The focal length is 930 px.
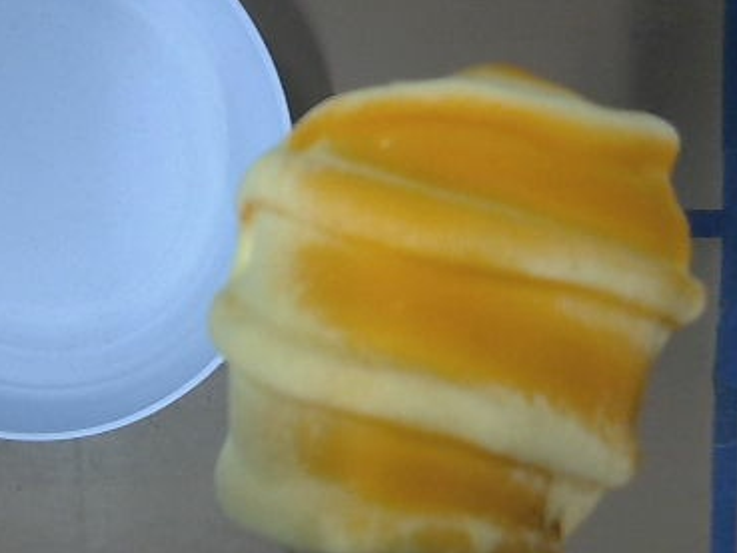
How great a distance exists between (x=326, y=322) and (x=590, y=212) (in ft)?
0.136

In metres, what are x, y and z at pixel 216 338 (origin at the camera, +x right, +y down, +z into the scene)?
(-0.023, 0.009, 0.137)

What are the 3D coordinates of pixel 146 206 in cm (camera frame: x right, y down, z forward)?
(-8.4, -2.6, 34.5)

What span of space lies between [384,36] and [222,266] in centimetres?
10.4

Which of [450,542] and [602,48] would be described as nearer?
[450,542]

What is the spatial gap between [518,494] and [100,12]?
26.5 cm

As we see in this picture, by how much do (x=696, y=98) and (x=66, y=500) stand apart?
0.287m

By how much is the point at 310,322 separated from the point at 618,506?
27.0 cm

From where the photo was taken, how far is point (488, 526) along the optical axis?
12.9 cm

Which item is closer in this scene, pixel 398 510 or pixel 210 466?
pixel 398 510

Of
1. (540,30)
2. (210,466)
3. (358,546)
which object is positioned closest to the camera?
(358,546)

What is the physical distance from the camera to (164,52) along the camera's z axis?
33.4cm

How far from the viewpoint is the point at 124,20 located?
33.2 cm

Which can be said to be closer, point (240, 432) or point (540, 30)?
point (240, 432)

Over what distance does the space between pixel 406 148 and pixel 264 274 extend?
2.8 cm

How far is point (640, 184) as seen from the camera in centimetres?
14.1

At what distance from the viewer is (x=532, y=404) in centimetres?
13.0

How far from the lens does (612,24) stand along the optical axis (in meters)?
0.335

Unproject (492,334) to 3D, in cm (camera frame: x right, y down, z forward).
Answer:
(1.7, 0.8, 13.1)

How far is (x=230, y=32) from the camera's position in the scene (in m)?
0.318

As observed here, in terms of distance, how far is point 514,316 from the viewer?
13.2cm

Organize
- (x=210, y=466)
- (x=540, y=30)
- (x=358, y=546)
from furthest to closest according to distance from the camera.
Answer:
(x=210, y=466) > (x=540, y=30) > (x=358, y=546)

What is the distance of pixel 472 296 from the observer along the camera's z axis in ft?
0.432
